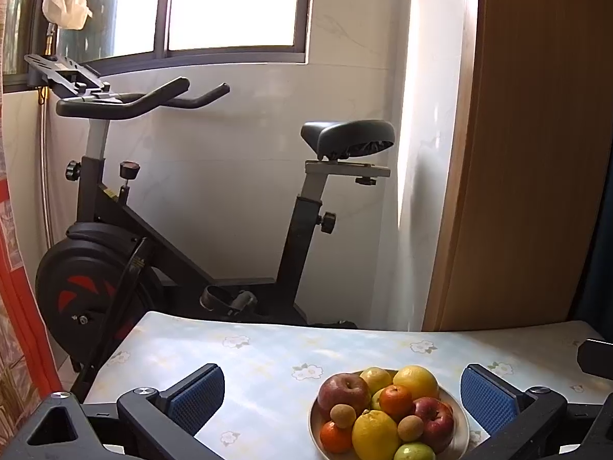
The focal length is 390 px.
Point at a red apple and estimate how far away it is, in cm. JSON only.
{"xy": [344, 391], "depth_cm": 43.0}
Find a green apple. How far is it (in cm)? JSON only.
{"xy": [414, 458], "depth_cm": 35.1}
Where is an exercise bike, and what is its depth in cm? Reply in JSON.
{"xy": [170, 257], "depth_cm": 91.8}
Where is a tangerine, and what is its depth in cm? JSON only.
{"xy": [396, 401], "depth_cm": 40.2}
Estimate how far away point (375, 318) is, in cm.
131.7
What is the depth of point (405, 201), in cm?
94.2
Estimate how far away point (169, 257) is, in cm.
91.7
